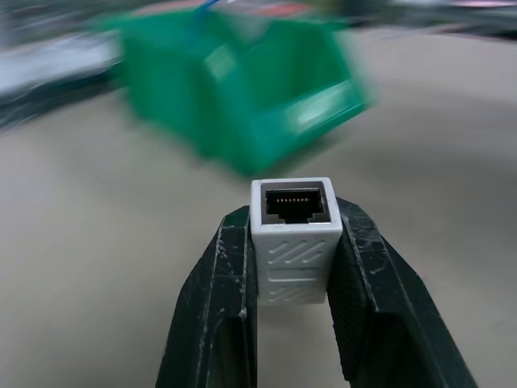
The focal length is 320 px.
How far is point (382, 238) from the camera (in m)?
0.070
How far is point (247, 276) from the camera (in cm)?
6.5
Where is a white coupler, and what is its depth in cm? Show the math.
Location: (293, 238)
Edges: (253, 242), (339, 239)
Apparent size = √((339 - 253)² + (242 - 239)²) = 86 px
Actual size ≈ 2.0 cm
Distance = focal length · actual size / apparent size = 320 · 2.0 / 86 = 7.4 cm
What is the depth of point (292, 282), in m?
0.084
